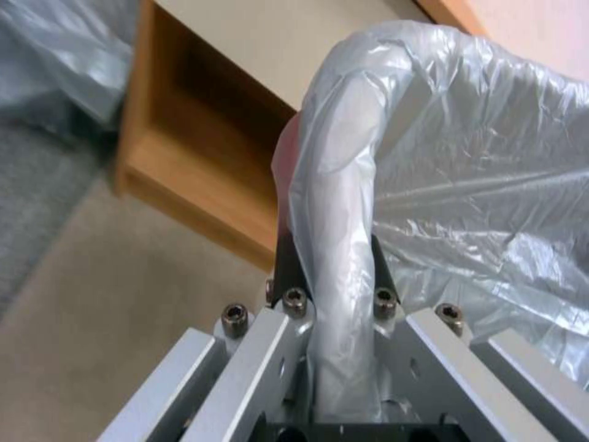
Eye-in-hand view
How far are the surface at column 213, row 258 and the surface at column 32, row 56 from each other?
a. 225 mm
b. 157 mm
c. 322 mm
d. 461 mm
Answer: c
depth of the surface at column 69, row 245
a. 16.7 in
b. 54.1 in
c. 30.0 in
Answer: a
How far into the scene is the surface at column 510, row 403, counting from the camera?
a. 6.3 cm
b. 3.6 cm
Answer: a
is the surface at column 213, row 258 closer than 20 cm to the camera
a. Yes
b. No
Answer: b
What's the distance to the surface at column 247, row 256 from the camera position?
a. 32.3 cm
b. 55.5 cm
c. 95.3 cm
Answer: b
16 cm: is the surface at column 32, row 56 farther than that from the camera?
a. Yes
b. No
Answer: a
